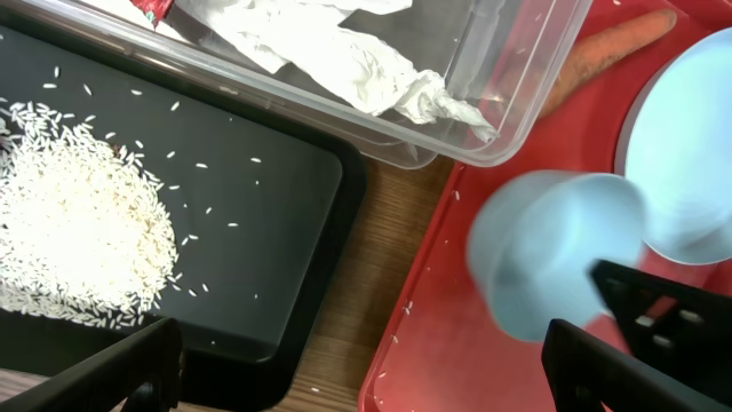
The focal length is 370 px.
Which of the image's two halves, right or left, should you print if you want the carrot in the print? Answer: right
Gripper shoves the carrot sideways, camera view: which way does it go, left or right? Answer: right
